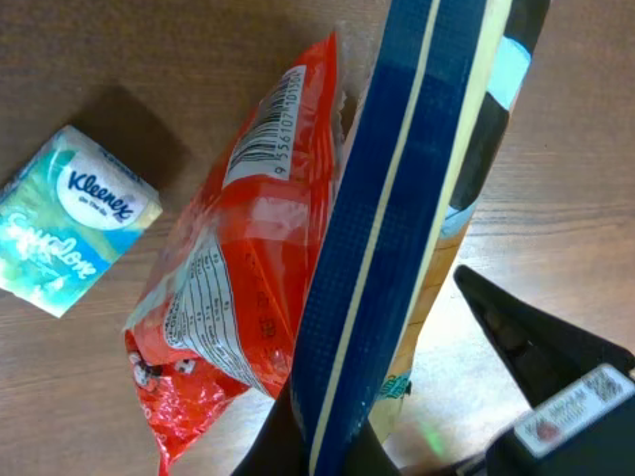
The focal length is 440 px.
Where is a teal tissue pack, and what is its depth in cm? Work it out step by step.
Pixel: (65, 219)
Endpoints: (9, 183), (102, 274)
Span in the image = sqrt((102 - 9)^2 + (274 - 183)^2) = 130 px
Physical span: about 5.5 cm
Depth = focal length * physical span / span in the image = 440 * 5.5 / 130 = 18.6 cm
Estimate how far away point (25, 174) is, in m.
0.184
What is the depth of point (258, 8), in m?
0.204
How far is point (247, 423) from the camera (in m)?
0.339
